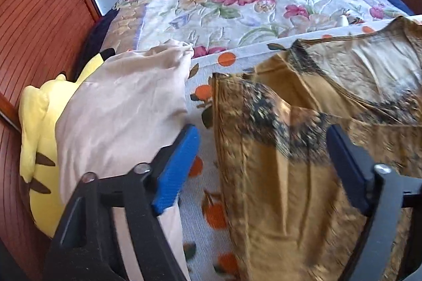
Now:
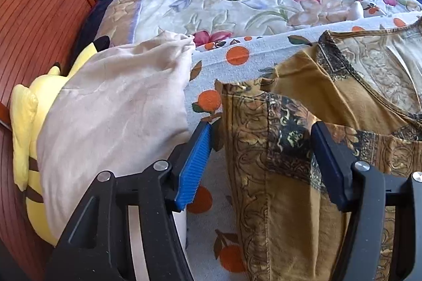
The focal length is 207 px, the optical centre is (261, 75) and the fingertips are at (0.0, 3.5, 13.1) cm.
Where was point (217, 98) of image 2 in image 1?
[209, 89]
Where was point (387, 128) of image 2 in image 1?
[348, 113]
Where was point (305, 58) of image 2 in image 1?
[279, 60]
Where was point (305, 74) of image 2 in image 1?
[278, 71]
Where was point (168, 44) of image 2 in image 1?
[173, 49]
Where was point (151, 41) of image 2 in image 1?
[159, 46]
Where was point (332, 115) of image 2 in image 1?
[299, 101]
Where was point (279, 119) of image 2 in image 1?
[252, 97]
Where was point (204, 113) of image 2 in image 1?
[199, 101]
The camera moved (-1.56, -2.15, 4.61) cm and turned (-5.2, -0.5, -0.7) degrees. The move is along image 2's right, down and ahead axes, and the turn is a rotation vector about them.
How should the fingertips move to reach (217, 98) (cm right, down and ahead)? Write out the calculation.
Match in image 1: (209, 89)
Lens distortion: small
With the camera's turn undone = (209, 89) rotated by (5.2, 0.5, 0.7) degrees = (211, 70)
Parallax in y = 70 - 98 = -28 px
Pixels from centre = 70 - 75 = -5 px
Depth = (focal length · move down - pixels from centre · move ahead) / parallax = (207 · (-2.15) - (-5) · 4.61) / (-28) = (-445.05 - (-23.05)) / (-28) = -422 / (-28) = 15.1 cm
Right of the camera = (x - centre x) · depth / focal length = (217 - 261) · 15.1 / 207 = -3.2 cm
Down from the camera = (y - centre y) · depth / focal length = (98 - 75) · 15.1 / 207 = 1.7 cm
From the fingertips = (right, down, depth) - fingertips = (-3.2, 1.7, 15.1) - (0.0, 3.5, 13.1) = (-3.2, -1.8, 2.0) cm
Between the fingers? no
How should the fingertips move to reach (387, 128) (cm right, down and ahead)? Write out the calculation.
Match in image 1: (348, 113)
Lens distortion: too large to triangulate
Depth by eye ≈ 13.6 cm
Right of the camera ≈ 9.8 cm
Down from the camera ≈ 4.2 cm
From the fingertips = (right, down, depth) - fingertips = (9.8, 4.2, 13.6) - (0.0, 3.5, 13.1) = (9.8, 0.7, 0.5) cm
Between the fingers? no
